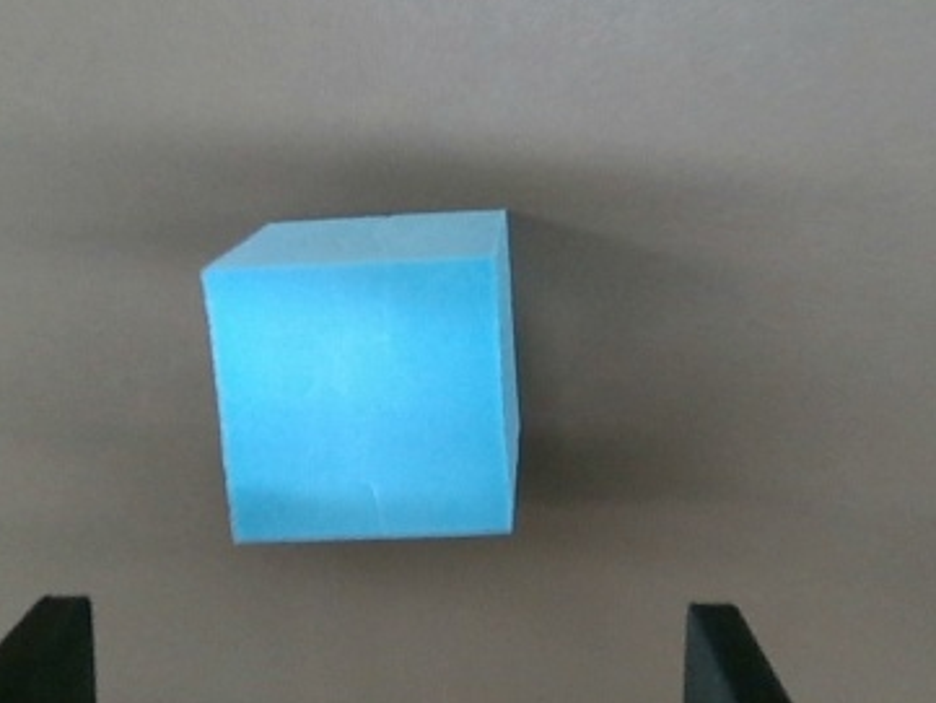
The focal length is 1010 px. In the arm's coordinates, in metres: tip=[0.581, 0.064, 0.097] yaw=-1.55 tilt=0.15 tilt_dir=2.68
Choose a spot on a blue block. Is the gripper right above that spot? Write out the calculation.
Blue block: at (364, 372)
Where the gripper would land: (421, 498)
Error right in the image ~ -0.010 m
Error up in the image ~ 0.027 m
Image right, in the arm's axes = (cos(yaw), sin(yaw)) = (cos(-1.55), sin(-1.55)) = (0.021, -1.000)
Image up, in the arm's axes = (-sin(yaw), cos(yaw)) = (1.000, 0.021)
Move = error right * image right + error up * image up = -0.010 * (0.021, -1.000) + 0.027 * (1.000, 0.021) = (0.027, 0.011) m
Target = tip + move = (0.581, 0.064) + (0.027, 0.011) = (0.608, 0.075) m
Length of the move = sqrt(0.027**2 + 0.011**2) = 0.029 m
Lined up (within 0.02 m)? 0.029 >= 0.02, so no
